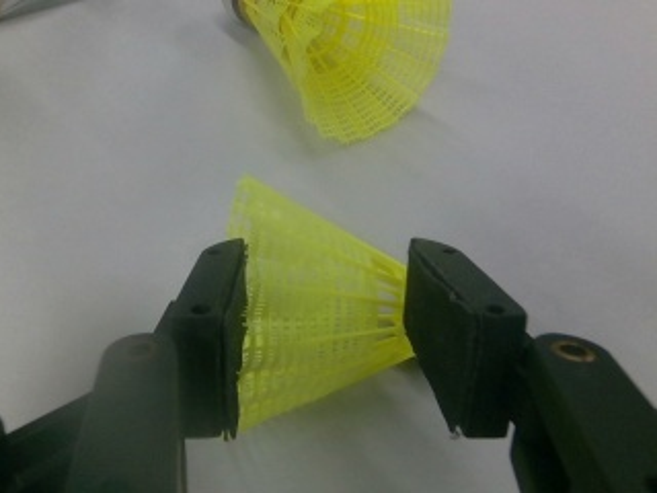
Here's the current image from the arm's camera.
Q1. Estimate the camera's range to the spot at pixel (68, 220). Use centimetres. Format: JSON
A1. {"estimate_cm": 15.5}

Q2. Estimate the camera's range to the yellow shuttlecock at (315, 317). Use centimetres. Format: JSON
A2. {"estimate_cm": 9.3}

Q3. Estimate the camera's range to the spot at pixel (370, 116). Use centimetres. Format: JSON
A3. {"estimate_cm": 19.0}

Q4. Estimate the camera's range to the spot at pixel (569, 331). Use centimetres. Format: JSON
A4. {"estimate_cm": 14.7}

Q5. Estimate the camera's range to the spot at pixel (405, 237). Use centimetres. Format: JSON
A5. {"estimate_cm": 16.1}

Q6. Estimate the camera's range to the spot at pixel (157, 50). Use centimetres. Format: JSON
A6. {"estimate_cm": 20.8}

